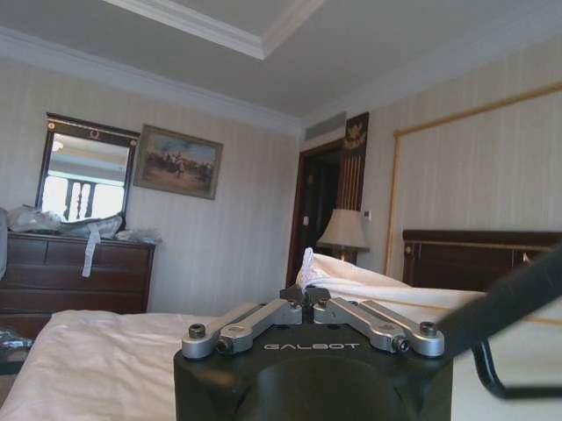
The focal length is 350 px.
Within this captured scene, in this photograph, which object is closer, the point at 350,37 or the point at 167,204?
the point at 350,37

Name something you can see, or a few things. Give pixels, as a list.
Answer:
- hanger [514,294]

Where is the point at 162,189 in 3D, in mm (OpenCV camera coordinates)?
(-1205, -263, 3457)

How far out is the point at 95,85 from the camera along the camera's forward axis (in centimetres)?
319.9

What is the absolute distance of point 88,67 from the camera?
317.5cm

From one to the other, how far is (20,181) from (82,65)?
118.4 centimetres

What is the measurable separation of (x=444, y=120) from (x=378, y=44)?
2.465ft

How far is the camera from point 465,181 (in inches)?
87.92

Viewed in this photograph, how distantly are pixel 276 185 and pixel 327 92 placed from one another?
3.975 ft

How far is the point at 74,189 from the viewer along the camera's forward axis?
3.062 metres

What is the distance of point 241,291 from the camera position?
12.602 ft

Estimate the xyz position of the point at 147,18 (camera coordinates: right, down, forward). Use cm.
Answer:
(-97.8, -143.1, 249.5)

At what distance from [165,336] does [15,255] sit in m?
1.939

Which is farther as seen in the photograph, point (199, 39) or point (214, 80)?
point (214, 80)

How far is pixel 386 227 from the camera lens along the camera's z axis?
278.0 cm

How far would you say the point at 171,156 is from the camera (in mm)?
3507

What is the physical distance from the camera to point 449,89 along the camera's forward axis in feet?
8.015

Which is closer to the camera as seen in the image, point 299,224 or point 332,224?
point 332,224
